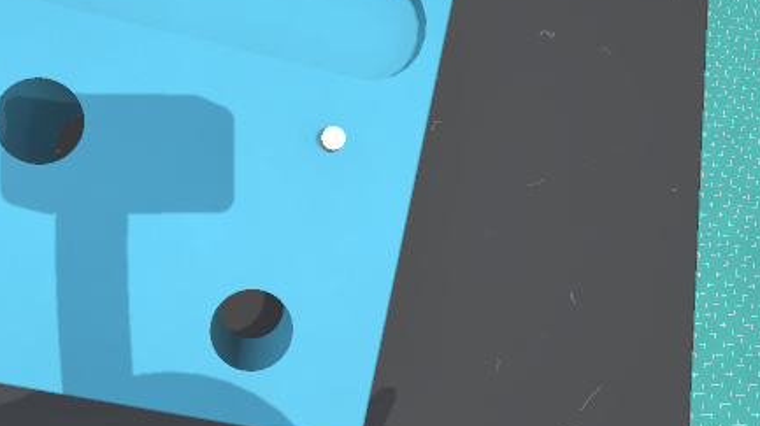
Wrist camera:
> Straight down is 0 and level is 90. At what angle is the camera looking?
11°
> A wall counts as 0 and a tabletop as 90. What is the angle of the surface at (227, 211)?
90°
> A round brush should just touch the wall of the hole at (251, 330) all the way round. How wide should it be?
2 centimeters
